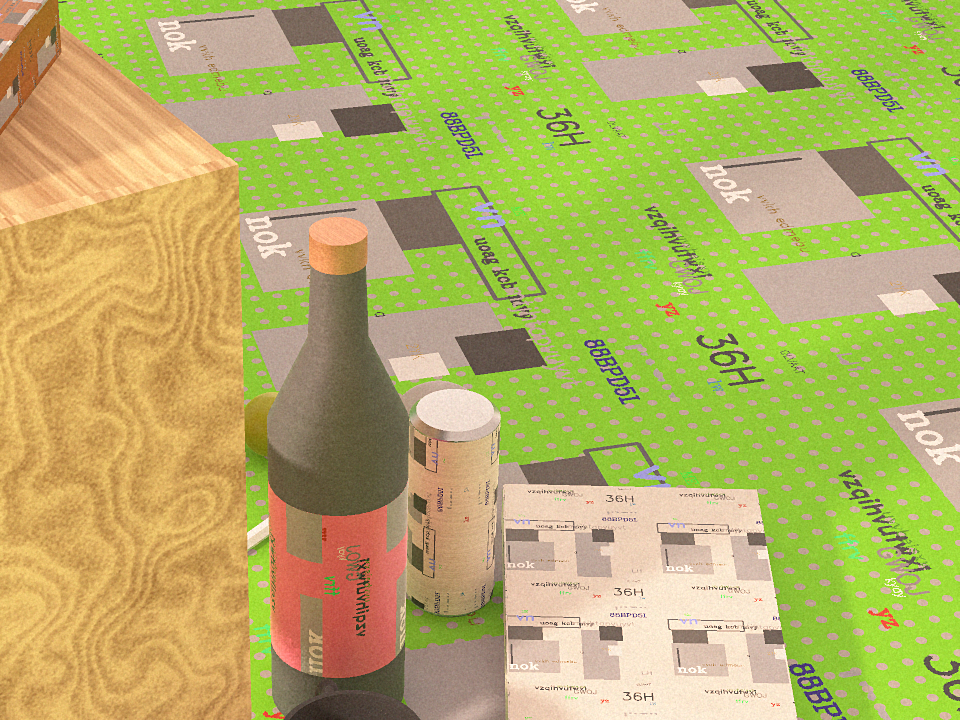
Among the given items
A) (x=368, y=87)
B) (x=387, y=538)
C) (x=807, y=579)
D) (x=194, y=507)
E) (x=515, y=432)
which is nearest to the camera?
(x=194, y=507)

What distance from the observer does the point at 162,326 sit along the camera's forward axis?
110.6 cm

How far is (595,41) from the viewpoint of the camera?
2161mm

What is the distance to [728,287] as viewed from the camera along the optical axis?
179.8 centimetres

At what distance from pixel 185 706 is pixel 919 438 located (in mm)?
615

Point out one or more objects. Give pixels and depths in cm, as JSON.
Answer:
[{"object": "can", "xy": [452, 502], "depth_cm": 140.4}]

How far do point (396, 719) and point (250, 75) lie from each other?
93.0 centimetres

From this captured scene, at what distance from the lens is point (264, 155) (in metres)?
1.954

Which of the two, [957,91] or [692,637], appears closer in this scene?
[692,637]

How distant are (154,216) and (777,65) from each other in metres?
1.148

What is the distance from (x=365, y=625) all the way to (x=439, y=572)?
0.376 ft

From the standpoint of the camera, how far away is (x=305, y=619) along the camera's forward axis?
1323 mm

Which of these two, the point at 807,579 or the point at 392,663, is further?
the point at 807,579

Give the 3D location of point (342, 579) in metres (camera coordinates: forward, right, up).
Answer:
(1.304, -0.074, -0.118)

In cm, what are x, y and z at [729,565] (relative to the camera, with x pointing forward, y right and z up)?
(146.1, 15.0, -12.4)

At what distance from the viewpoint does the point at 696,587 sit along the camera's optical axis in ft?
4.728

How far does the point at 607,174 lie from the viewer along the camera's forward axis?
1.945 m

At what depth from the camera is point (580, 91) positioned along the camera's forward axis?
2073 mm
